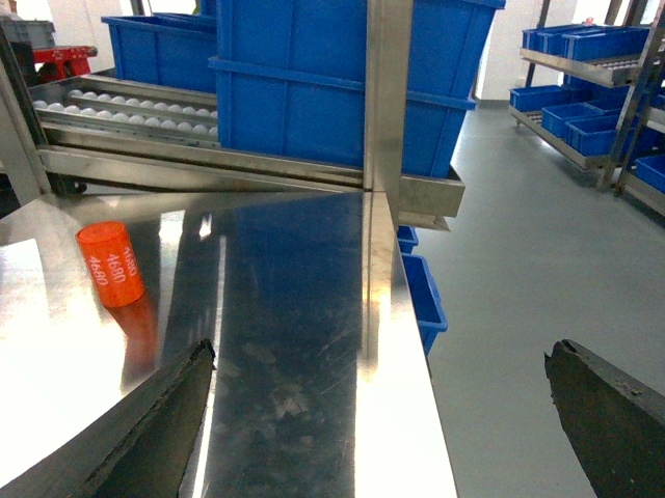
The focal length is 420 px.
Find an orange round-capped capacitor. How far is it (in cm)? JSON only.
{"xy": [105, 244], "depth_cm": 41.1}
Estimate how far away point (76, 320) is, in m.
0.430
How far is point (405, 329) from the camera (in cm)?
42.0
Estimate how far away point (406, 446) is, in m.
0.303
